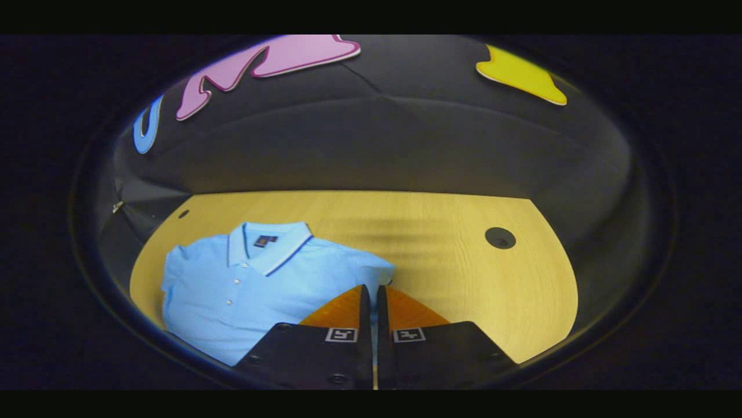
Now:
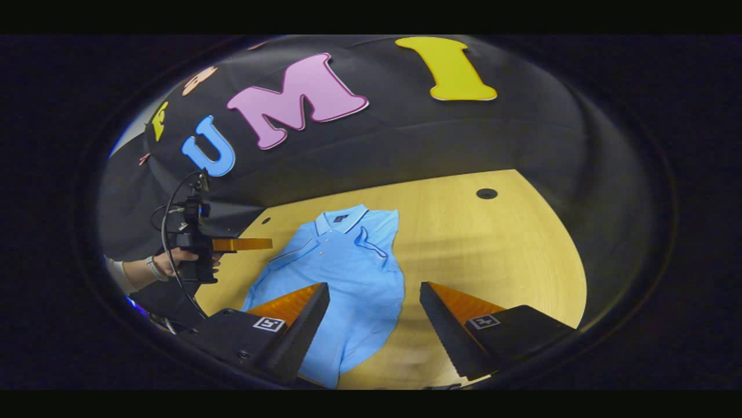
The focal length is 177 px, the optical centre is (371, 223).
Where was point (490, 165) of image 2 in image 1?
[510, 190]
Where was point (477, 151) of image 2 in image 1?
[507, 170]
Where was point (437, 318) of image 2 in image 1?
on the gripper
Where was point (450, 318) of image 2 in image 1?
on the gripper
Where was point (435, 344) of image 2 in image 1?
out of view
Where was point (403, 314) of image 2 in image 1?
out of view
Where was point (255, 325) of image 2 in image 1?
on the gripper
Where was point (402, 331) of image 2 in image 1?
out of view
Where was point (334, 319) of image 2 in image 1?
out of view
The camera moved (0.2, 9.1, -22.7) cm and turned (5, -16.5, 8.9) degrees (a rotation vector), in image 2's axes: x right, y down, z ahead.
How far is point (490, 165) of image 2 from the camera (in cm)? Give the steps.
Same point in image 1: (510, 190)
Lens distortion: too large to triangulate
Depth ≈ 43.4 cm
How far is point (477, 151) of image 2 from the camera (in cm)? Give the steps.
Same point in image 1: (507, 170)
Lens distortion: too large to triangulate
Depth ≈ 40.6 cm
